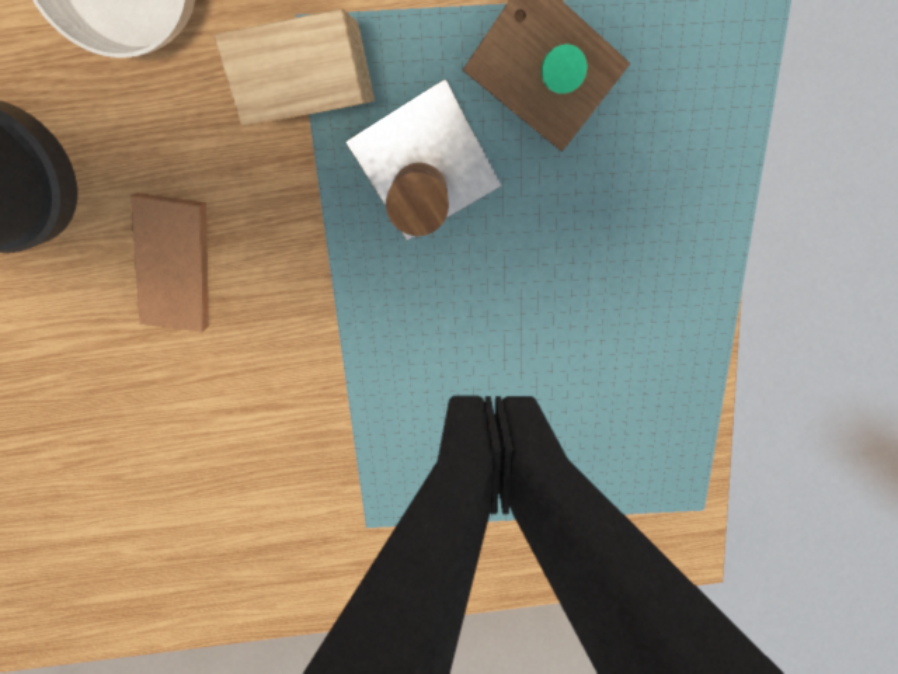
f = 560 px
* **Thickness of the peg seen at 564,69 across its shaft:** 1.0 inches
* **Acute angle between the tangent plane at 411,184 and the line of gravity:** 90°
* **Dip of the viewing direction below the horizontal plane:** 66°
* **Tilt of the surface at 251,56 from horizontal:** 0°
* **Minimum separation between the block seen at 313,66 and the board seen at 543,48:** 2.1 inches
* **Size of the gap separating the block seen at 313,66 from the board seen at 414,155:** 0.4 inches
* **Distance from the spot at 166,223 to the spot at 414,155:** 6.4 inches
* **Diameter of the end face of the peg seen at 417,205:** 1.4 inches
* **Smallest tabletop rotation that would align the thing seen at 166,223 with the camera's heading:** 11°
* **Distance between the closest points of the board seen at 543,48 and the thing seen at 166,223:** 7.1 inches
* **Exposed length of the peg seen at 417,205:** 1.8 inches
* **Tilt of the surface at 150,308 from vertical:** 90°
